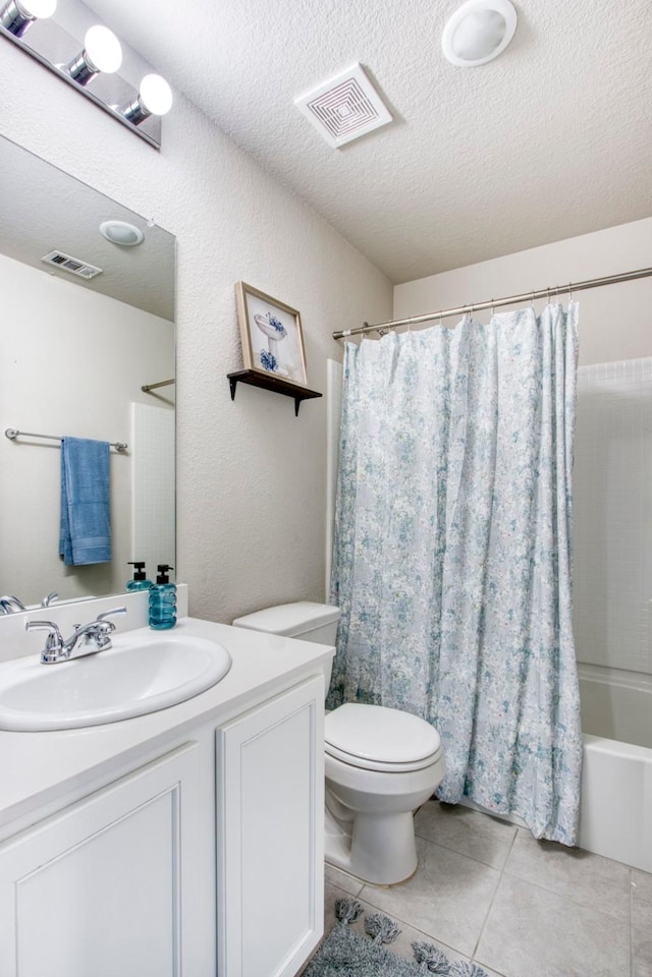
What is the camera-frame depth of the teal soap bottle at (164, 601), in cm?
130.9
